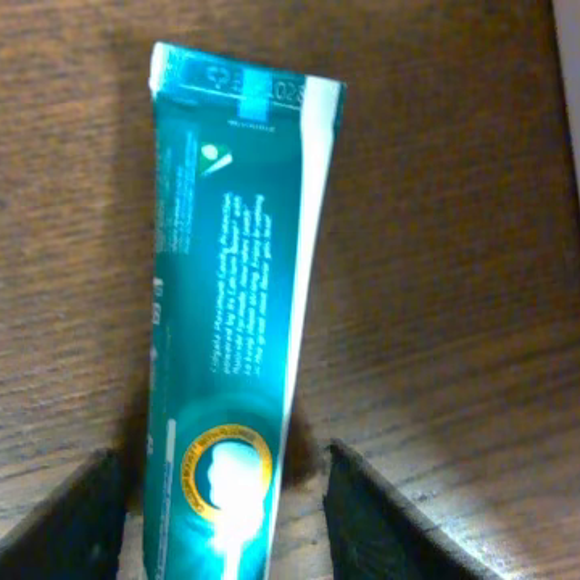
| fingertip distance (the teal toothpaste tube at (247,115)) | 0.06m |
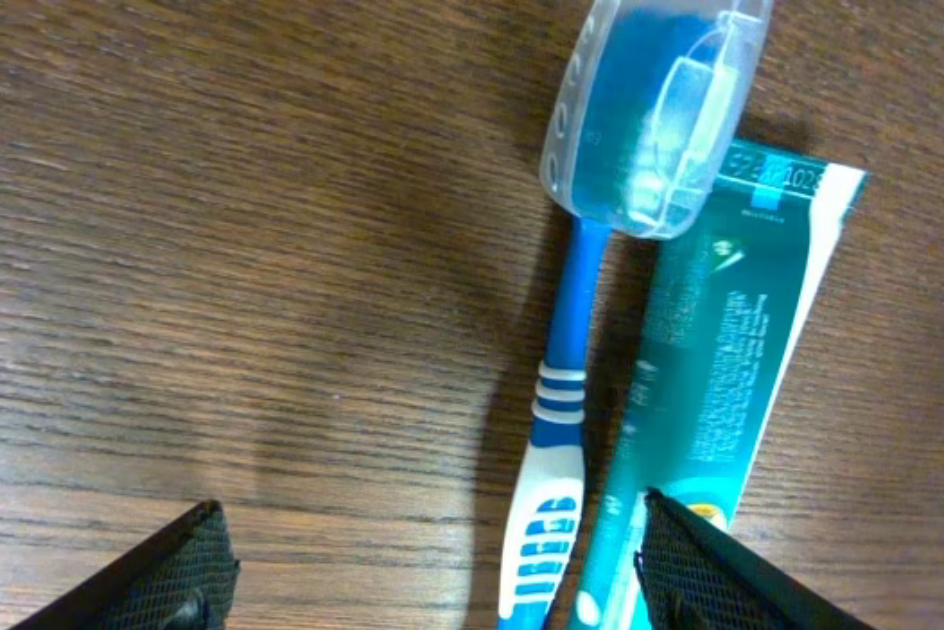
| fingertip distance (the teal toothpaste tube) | 0.07m |
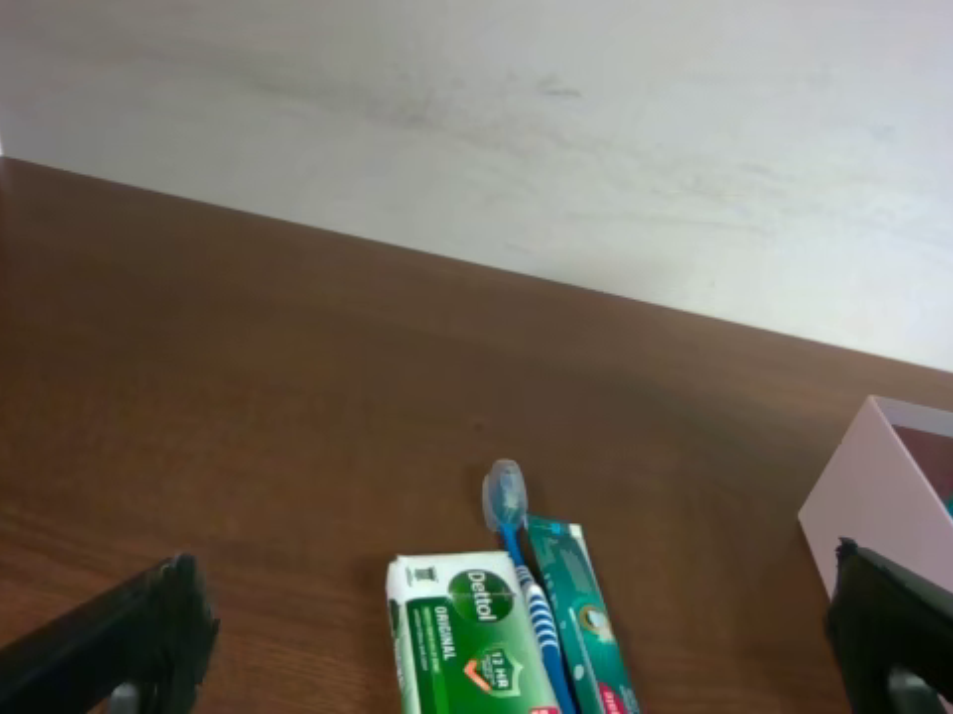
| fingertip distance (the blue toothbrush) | 0.24m |
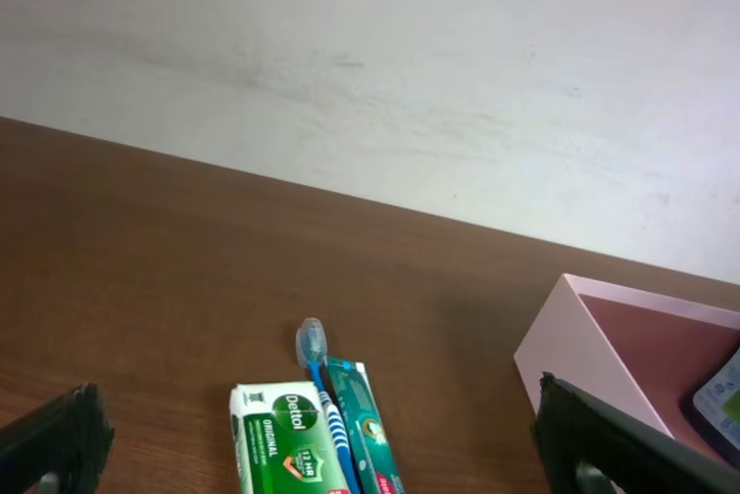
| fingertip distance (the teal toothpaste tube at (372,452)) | 0.19m |
